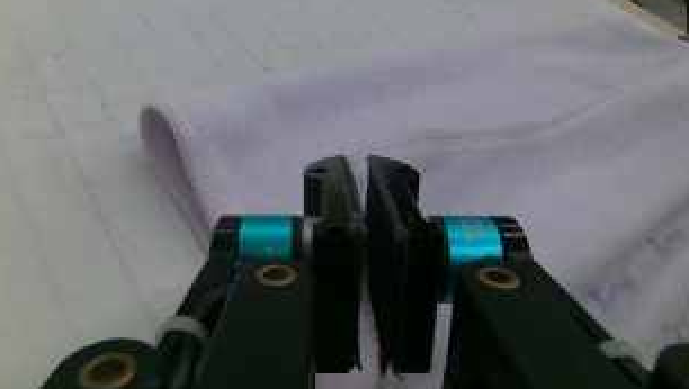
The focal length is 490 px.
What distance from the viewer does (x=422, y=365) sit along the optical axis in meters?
0.084

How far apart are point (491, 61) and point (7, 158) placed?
0.810 feet

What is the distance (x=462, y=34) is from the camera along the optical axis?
324mm

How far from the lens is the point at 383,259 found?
0.088m

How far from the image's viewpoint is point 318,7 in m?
0.296

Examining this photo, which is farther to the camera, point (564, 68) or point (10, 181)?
point (564, 68)

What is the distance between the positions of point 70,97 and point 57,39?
0.043 metres

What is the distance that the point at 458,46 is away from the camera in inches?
11.39

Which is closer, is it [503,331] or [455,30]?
[503,331]

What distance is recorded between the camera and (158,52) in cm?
22.3

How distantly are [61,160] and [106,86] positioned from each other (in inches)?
1.83

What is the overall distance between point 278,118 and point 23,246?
0.099 meters

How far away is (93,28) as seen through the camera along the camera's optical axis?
222 millimetres

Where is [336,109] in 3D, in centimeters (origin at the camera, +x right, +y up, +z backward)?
(-0.4, 3.7, -21.1)

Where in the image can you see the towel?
(460, 118)

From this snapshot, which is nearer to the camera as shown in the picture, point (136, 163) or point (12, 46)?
point (136, 163)

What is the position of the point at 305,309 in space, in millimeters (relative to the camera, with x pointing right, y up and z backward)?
(-5, -15, -64)

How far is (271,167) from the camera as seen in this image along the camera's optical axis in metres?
0.182
